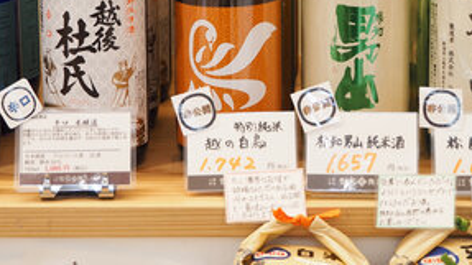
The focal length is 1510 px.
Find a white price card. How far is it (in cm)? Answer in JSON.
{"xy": [74, 148], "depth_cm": 100.7}
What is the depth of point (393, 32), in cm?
105.2
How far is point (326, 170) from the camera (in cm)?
101.1
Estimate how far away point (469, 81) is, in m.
1.034
